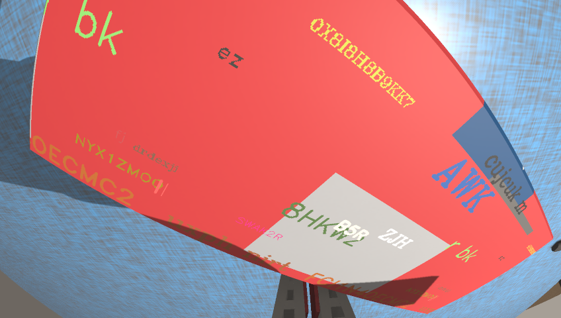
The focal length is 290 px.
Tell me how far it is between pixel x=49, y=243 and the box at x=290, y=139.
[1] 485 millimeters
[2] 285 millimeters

2

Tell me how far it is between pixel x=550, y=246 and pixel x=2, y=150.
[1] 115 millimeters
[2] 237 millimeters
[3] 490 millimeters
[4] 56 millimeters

3

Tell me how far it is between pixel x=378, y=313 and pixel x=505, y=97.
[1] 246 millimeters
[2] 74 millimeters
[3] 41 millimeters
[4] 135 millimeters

1

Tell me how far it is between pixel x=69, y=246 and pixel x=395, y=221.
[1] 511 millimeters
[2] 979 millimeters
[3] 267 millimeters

3

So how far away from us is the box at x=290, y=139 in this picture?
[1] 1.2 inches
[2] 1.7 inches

2

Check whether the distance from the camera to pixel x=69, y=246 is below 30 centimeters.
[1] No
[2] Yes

2

